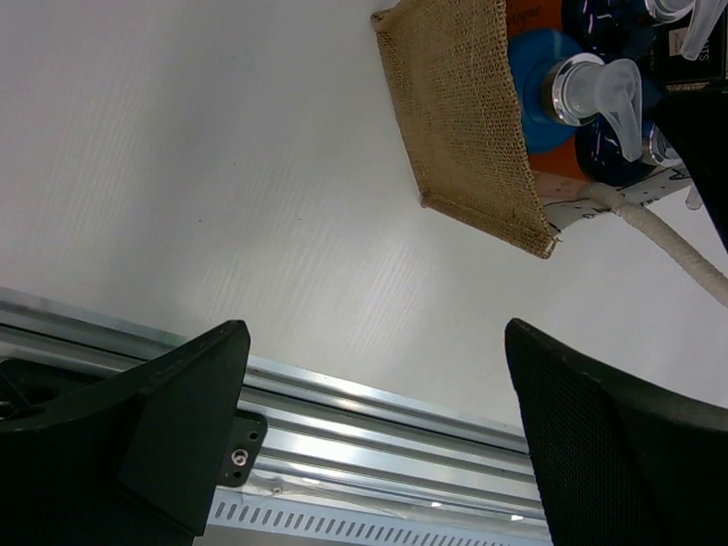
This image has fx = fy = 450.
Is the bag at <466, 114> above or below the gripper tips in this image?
Above
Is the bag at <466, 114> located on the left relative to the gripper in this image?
No
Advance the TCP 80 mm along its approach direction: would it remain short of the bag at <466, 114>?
Yes
